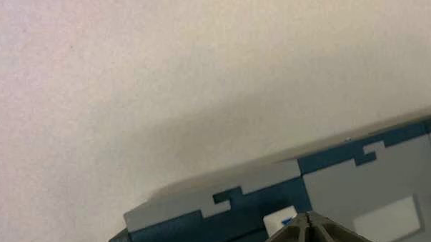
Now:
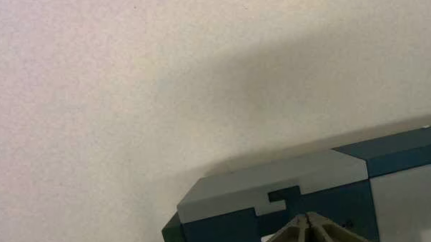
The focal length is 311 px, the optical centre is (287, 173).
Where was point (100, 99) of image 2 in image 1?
[33, 133]
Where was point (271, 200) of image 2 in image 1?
[216, 201]
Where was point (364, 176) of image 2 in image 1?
[298, 173]
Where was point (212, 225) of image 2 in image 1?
[160, 231]
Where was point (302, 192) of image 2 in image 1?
[244, 192]
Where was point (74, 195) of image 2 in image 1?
[0, 235]
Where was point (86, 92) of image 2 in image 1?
[17, 127]
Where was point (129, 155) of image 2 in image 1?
[66, 188]
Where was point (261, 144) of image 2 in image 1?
[203, 167]
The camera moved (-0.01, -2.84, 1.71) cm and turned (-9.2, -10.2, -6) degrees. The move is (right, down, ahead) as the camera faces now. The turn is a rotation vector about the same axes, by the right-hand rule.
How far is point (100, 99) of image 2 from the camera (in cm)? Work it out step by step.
Match in image 1: (33, 133)
Lens distortion: small
Without the rotation = (33, 133) rotated by (9.2, 10.2, 6) degrees = (114, 67)
Disparity in y = 67 - 99 = -32 px
Pixels from centre = 67 - 173 = -106 px
Depth = (focal length × move down - pixels from centre × move ahead) / disparity = (311 × (-2.84) - (-106) × 1.71) / (-32) = (-883.24 - (-181.26)) / (-32) = -701.98 / (-32) = 21.9 cm
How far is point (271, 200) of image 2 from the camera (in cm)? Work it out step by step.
Match in image 1: (216, 201)
Lens distortion: small
Without the rotation = (216, 201) rotated by (9.2, 10.2, 6) degrees = (273, 146)
Disparity in y = 146 - 200 = -54 px
Pixels from centre = 146 - 173 = -27 px
Depth = (focal length × move down - pixels from centre × move ahead) / disparity = (311 × (-2.84) - (-27) × 1.71) / (-54) = (-883.24 - (-46.17)) / (-54) = -837.07 / (-54) = 15.5 cm
